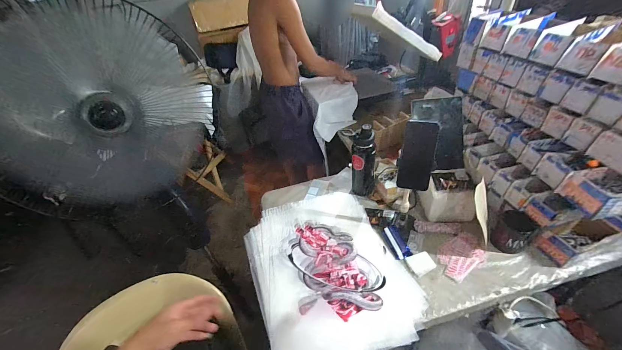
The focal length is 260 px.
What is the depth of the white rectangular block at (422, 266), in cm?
77.3
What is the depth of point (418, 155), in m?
0.657
